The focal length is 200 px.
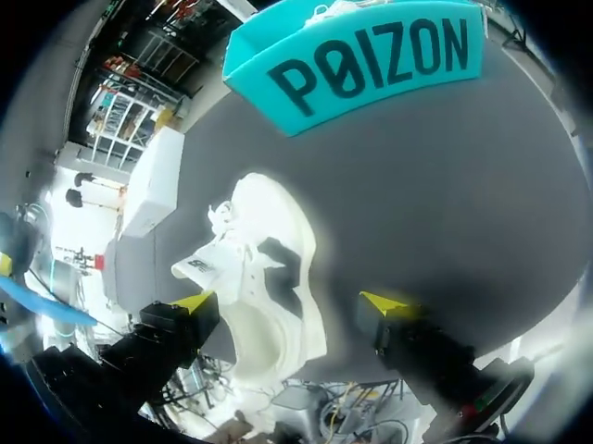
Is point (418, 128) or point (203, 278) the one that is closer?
point (203, 278)

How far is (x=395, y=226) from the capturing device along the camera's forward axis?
0.209 metres

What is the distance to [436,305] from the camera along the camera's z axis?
16.5 centimetres

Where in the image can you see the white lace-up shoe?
(279, 216)

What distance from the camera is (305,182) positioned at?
11.18 inches

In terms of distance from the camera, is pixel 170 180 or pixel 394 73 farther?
pixel 170 180

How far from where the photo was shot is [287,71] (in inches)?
7.36

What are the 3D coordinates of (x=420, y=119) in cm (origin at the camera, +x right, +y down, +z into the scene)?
(18.3, -14.7, 20.2)

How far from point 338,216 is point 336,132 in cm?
13.2

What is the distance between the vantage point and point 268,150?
337 mm

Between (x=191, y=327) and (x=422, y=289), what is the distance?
22.6cm

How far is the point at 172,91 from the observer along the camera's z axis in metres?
2.481

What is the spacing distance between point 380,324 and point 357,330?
0.167 metres

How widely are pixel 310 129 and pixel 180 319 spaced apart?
0.312 meters

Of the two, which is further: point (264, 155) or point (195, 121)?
point (195, 121)

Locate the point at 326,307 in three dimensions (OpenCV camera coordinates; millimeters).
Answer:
(48, 109, 238)

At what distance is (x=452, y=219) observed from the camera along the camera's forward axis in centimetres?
17.1

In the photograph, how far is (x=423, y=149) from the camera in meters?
0.198
